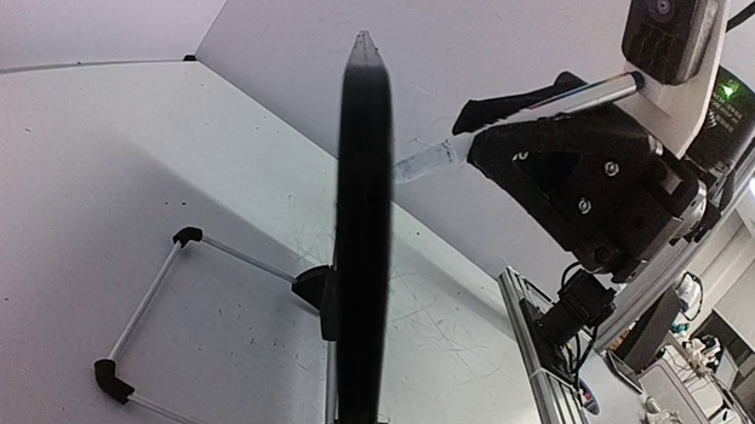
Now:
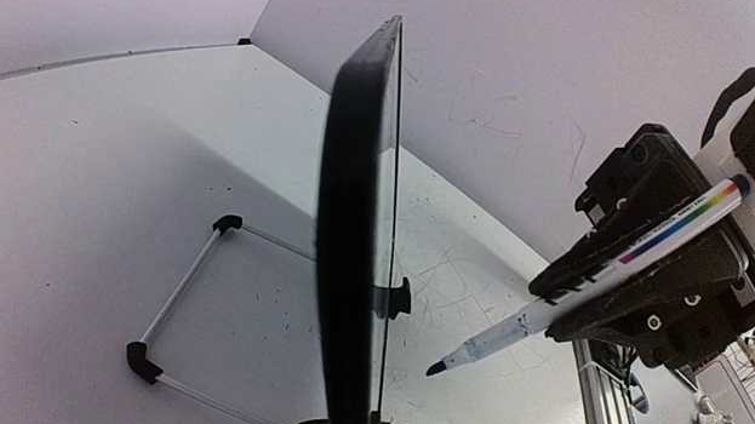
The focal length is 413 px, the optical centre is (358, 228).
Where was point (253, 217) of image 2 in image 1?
[211, 231]
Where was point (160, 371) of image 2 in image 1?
[131, 389]
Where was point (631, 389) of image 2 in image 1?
[581, 393]
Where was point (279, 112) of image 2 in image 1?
[227, 129]
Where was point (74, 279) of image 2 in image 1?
[34, 293]
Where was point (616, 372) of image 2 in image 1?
[565, 377]
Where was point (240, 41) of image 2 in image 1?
[186, 58]
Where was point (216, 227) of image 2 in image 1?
[176, 239]
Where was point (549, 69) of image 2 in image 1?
[490, 90]
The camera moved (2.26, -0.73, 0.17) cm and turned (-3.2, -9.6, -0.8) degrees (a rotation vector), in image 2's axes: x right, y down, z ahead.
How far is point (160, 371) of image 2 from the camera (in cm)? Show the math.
In image 1: (131, 389)
Lens distortion: too large to triangulate
Estimated depth ≈ 19.8 cm
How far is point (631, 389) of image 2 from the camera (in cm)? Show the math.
In image 1: (581, 393)
Lens distortion: too large to triangulate
Estimated depth ≈ 48.5 cm
